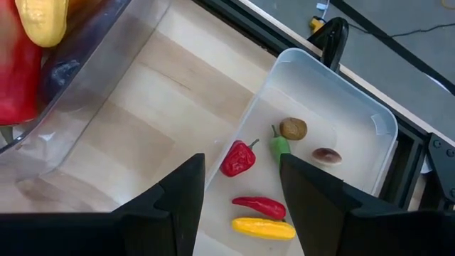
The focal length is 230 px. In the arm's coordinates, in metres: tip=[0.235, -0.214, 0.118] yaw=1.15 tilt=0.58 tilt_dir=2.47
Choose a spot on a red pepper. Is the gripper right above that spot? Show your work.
Red pepper: pixel (239, 160)
Where the gripper would land: (218, 168)
Gap right in the image ≈ 0.019 m
Gap up in the image ≈ 0.007 m
Image right, in the arm's axes = (cos(yaw), sin(yaw)) = (cos(1.15), sin(1.15)) = (0.408, 0.913)
Image up, in the arm's axes = (-sin(yaw), cos(yaw)) = (-0.913, 0.408)
Move = gap right × image right + gap up × image up = 0.019 × (0.408, 0.913) + 0.007 × (-0.913, 0.408) = (0.001, 0.020) m
New position = tip + move = (0.235, -0.214) + (0.001, 0.020) = (0.236, -0.194) m
Distance to move = √(0.001² + 0.020²) = 0.02002 m
Lined up (within 0.02 m)? 0.02002 ≥ 0.02, so no
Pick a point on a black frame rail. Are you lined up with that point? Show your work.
Black frame rail: pixel (229, 10)
Where the gripper would land: (218, 168)
Gap right in the image ≈ 0.008 m
Gap up in the image ≈ 0.165 m
Image right, in the arm's axes = (cos(yaw), sin(yaw)) = (cos(1.15), sin(1.15)) = (0.408, 0.913)
Image up, in the arm's axes = (-sin(yaw), cos(yaw)) = (-0.913, 0.408)
Move = gap right × image right + gap up × image up = 0.008 × (0.408, 0.913) + 0.165 × (-0.913, 0.408) = (-0.147, 0.075) m
New position = tip + move = (0.235, -0.214) + (-0.147, 0.075) = (0.088, -0.139) m
Distance to move = √((-0.147)² + 0.075²) = 0.165 m
Lined up (within 0.02 m)? 0.165 ≥ 0.02, so no
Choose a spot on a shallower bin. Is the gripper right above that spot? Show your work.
Shallower bin: pixel (306, 92)
Where the gripper would land: (218, 168)
Gap right in the image ≈ 0.093 m
Gap up in the image ≈ 0.080 m
Image right, in the arm's axes = (cos(yaw), sin(yaw)) = (cos(1.15), sin(1.15)) = (0.408, 0.913)
Image up, in the arm's axes = (-sin(yaw), cos(yaw)) = (-0.913, 0.408)
Move = gap right × image right + gap up × image up = 0.093 × (0.408, 0.913) + 0.080 × (-0.913, 0.408) = (-0.035, 0.118) m
New position = tip + move = (0.235, -0.214) + (-0.035, 0.118) = (0.200, -0.096) m
Distance to move = √((-0.035)² + 0.118²) = 0.123 m
Lined up (within 0.02 m)? 0.123 ≥ 0.02, so no
